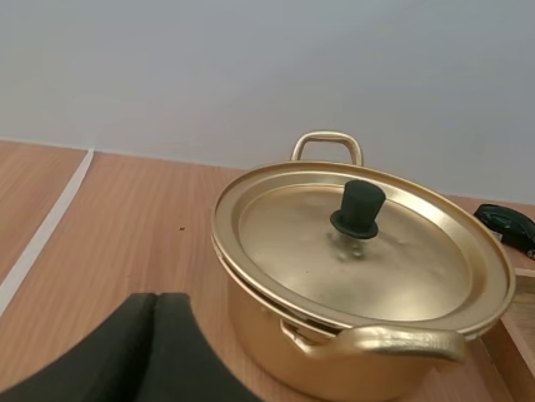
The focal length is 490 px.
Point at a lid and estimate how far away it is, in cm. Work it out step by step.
Pixel: (345, 246)
Edges: (241, 175), (481, 331)
Size in the image = √((481 − 241)² + (331 − 175)²) = 286 px
Real size ≈ 16.9 cm
Distance from the camera = focal length × real size ÷ size in the image = 490 × 16.9 ÷ 286 = 29.0 cm
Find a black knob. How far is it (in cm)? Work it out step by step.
Pixel: (361, 202)
Edges: (349, 235), (373, 185)
Size in the image = √((373 − 349)² + (235 − 185)²) = 55 px
Real size ≈ 3.2 cm
Distance from the camera = focal length × real size ÷ size in the image = 490 × 3.2 ÷ 55 = 28.5 cm
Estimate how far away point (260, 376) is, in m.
0.28
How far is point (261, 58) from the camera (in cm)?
44.8
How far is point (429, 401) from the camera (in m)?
0.28
